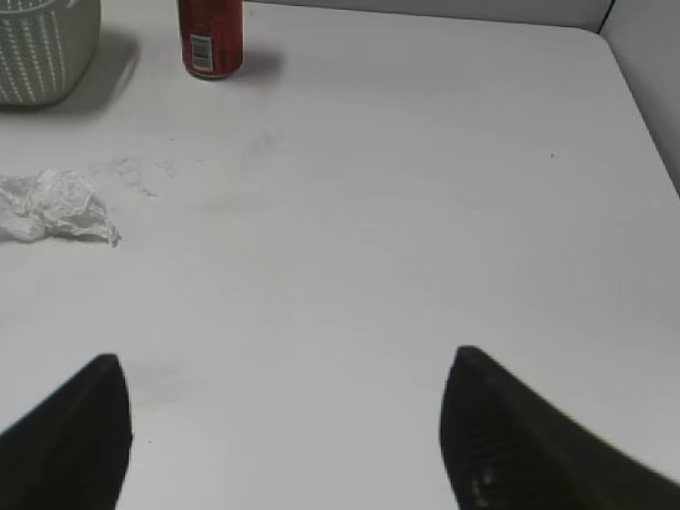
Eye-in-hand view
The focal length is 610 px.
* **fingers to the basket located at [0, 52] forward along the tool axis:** 38.4 cm
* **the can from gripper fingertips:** 44.5 cm
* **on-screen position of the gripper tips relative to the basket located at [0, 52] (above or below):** below
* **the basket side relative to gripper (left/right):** left
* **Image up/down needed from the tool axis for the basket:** up
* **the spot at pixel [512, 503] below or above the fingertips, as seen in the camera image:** below
